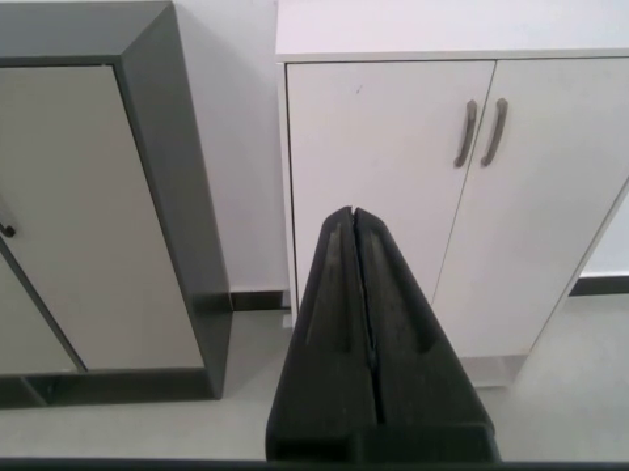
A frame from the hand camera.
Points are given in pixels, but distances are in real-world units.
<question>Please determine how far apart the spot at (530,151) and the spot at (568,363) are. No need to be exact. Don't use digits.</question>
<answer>Seventy-seven centimetres</answer>
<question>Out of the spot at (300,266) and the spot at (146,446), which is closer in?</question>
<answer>The spot at (300,266)</answer>
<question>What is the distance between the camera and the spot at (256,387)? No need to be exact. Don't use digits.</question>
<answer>One hundred eleven centimetres</answer>
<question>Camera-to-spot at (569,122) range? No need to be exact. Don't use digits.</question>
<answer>Sixty-one centimetres</answer>
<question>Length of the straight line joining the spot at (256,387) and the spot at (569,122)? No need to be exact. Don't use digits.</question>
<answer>Ninety centimetres</answer>
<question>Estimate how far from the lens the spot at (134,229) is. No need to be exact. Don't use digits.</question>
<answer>Sixty-nine centimetres</answer>
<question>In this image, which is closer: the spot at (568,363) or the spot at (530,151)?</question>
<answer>The spot at (530,151)</answer>
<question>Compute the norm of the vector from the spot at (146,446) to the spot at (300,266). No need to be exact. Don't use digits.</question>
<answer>Sixty-three centimetres</answer>
